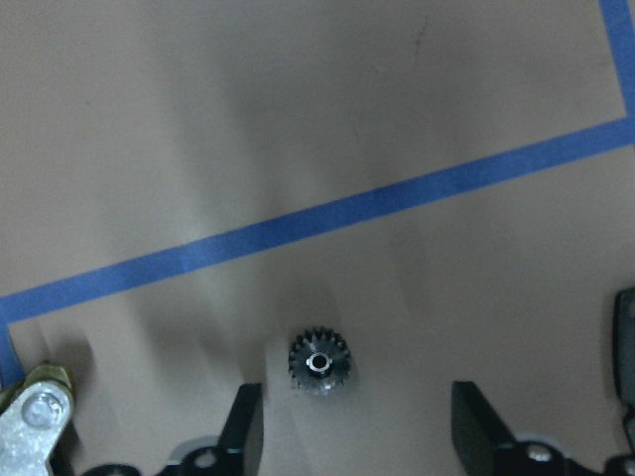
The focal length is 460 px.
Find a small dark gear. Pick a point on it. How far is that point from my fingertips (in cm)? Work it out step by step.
Where the fingertips would meet: pixel (355, 404), depth ≈ 16.0 cm
Small dark gear: pixel (318, 356), depth ≈ 17.6 cm
Forward = object depth - fingertip depth = 17.6 - 16.0 = 1.6 cm
Right of the fingertips ≈ -1.3 cm
Down from the fingertips ≈ -1.3 cm
Total distance = √(forward² + right² + down²) = √(1.6² + (-1.3)² + (-1.3)²) = 2.4 cm
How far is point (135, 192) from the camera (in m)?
0.170
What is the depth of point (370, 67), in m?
0.172
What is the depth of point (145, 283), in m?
0.174
